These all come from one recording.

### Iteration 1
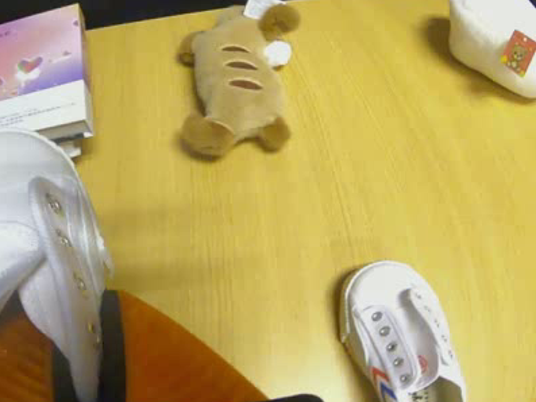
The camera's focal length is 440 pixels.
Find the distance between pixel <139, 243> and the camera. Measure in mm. 433 mm
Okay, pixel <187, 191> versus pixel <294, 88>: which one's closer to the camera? pixel <187, 191>
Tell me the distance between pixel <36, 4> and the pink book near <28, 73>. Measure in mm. 282 mm

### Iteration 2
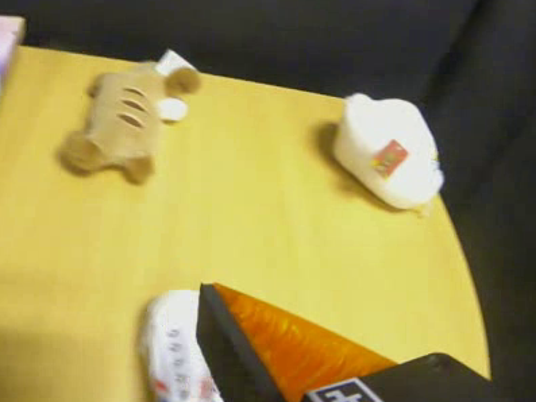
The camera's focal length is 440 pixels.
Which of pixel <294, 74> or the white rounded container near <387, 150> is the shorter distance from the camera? the white rounded container near <387, 150>
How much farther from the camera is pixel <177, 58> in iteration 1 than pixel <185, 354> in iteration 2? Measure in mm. 225 mm
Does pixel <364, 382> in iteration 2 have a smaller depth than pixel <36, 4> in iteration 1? yep
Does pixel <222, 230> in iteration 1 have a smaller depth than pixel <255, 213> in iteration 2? yep
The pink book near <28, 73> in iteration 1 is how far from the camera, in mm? 425 mm
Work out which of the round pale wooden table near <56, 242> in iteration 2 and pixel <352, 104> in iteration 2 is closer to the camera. the round pale wooden table near <56, 242> in iteration 2
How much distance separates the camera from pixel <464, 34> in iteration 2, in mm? 919 mm
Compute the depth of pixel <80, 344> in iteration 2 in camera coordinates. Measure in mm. 366 mm
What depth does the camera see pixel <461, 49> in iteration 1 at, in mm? 539 mm
